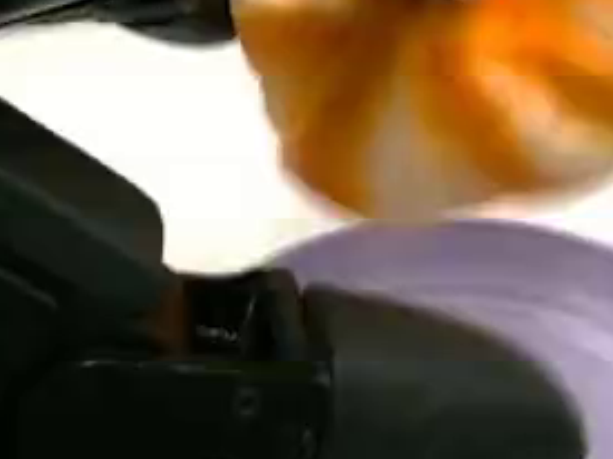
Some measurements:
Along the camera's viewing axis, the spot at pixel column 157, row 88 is 38.2cm out.
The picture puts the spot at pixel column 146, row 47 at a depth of 40.7cm.
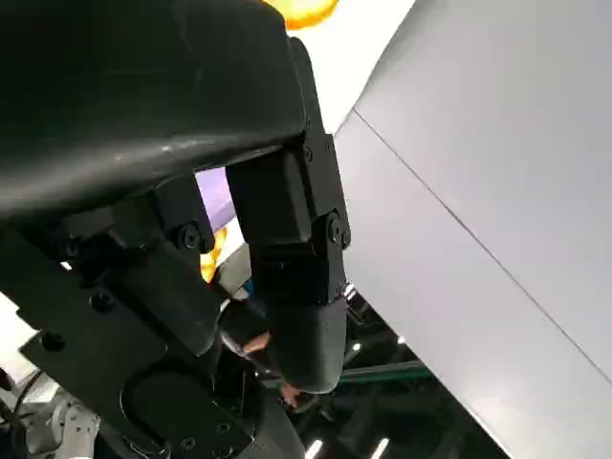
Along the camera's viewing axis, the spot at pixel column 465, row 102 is 46.8cm out.
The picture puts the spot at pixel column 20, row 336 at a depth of 29.6cm.
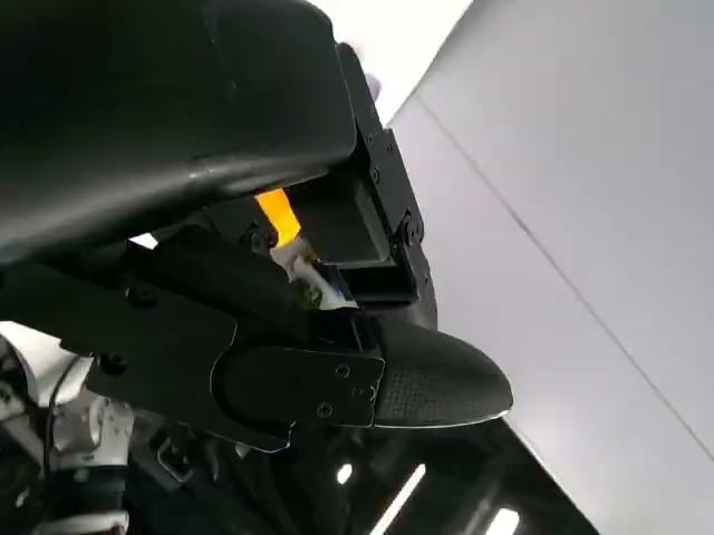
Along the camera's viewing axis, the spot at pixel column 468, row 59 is 52.0cm out.
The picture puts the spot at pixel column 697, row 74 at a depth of 38.7cm.
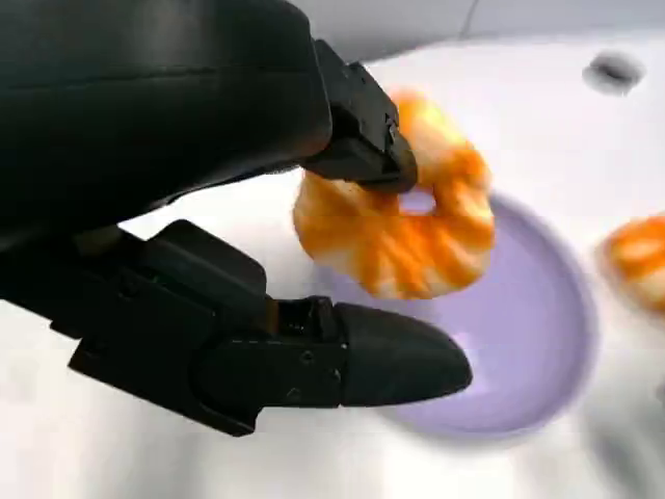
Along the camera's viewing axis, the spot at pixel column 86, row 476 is 24.4cm out.
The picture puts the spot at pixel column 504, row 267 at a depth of 31.4cm.
